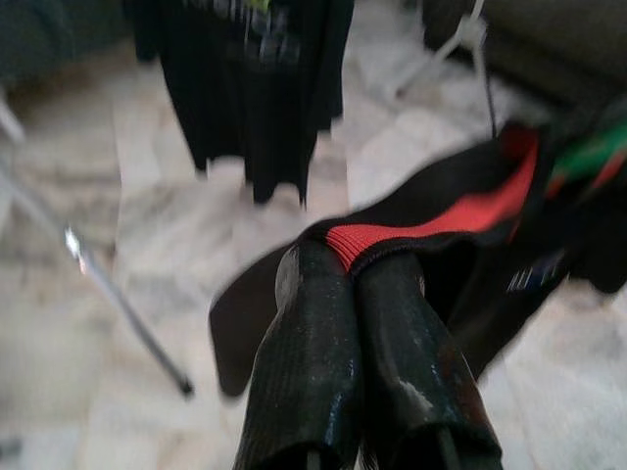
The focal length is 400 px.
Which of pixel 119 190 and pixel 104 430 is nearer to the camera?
pixel 104 430

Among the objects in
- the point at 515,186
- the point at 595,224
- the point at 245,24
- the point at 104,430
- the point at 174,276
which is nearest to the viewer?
the point at 515,186

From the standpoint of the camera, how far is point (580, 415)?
0.809 metres

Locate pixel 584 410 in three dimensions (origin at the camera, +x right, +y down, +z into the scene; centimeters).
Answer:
(55.3, 36.5, 81.4)

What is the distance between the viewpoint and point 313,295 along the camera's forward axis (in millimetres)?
65

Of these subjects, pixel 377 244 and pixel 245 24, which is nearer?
pixel 377 244

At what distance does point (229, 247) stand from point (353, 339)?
97.6cm

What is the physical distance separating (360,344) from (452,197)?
99mm

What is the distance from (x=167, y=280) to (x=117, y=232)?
0.714 ft

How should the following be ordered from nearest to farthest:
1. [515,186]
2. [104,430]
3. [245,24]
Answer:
1. [515,186]
2. [245,24]
3. [104,430]

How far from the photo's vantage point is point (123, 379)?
82.6cm

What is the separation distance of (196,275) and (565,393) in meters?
0.864

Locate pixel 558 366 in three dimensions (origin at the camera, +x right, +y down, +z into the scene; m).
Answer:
(0.531, 0.290, 0.863)

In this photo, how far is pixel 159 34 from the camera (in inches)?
26.79

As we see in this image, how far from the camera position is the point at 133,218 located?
1067 mm

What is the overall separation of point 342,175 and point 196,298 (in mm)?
533

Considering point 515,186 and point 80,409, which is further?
point 80,409

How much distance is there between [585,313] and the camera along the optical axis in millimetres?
934

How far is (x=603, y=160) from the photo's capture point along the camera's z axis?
0.540ft

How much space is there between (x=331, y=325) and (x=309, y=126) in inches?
28.44

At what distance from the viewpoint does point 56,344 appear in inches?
34.02

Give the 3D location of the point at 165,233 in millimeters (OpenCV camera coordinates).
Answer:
(-398, -3, 1036)

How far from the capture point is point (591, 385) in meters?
0.844
